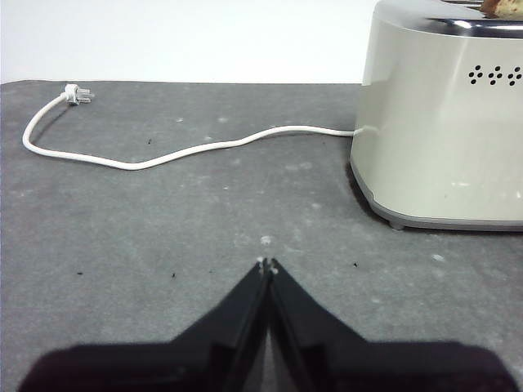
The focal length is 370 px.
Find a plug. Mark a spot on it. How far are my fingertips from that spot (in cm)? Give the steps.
Where the fingertips would meet: at (267, 271), depth ≈ 13.3 cm
Plug: at (78, 95), depth ≈ 59.9 cm
Ahead = object depth − fingertip depth = 59.9 − 13.3 = 46.6 cm
Right of the fingertips ≈ -30.3 cm
Down from the fingertips ≈ -18.9 cm
Total distance = √(ahead² + right² + down²) = √(46.6² + (-30.3)² + (-18.9)²) = 58.7 cm
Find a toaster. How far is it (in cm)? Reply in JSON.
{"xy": [436, 150], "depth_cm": 28.8}
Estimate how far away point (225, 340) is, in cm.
7.9
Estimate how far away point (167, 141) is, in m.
0.493
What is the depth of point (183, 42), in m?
0.688
